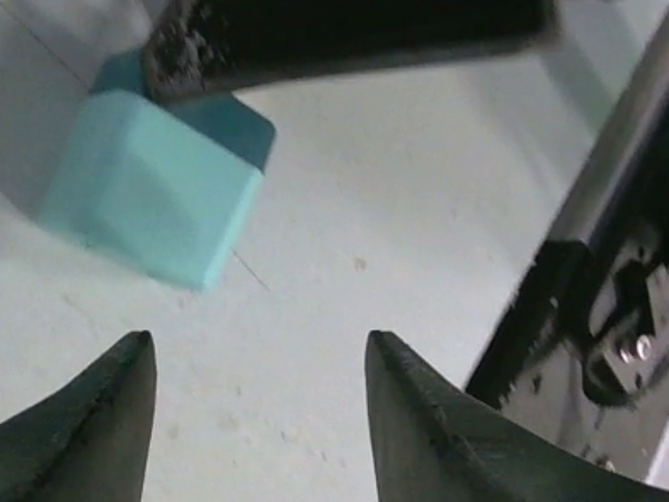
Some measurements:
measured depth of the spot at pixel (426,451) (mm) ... 90
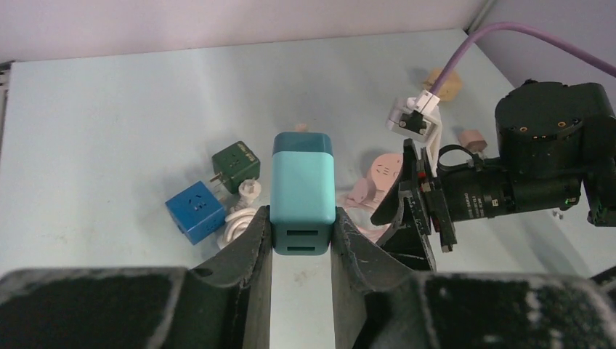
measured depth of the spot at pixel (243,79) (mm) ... 659
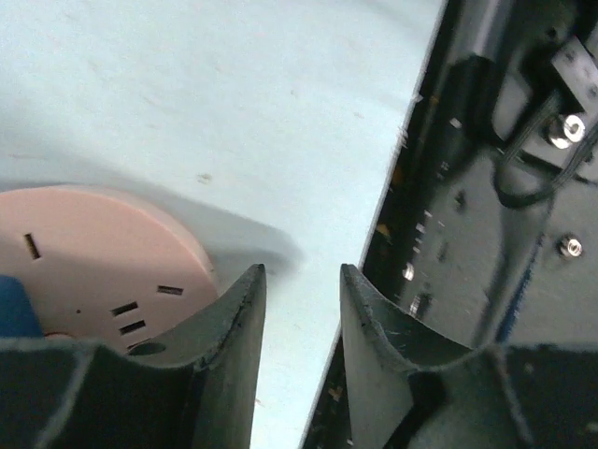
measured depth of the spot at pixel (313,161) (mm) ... 163
